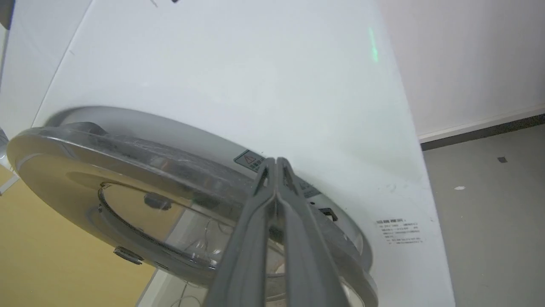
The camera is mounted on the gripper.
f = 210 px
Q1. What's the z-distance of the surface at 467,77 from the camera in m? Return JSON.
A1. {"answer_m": 0.517}

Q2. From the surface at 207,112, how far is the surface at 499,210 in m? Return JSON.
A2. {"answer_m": 0.724}

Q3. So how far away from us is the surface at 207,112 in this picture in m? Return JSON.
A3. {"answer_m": 0.126}

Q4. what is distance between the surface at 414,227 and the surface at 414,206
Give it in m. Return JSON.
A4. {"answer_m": 0.032}

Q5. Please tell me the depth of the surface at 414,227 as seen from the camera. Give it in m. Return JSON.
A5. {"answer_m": 0.167}

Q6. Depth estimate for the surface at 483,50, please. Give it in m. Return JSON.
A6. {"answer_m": 0.466}

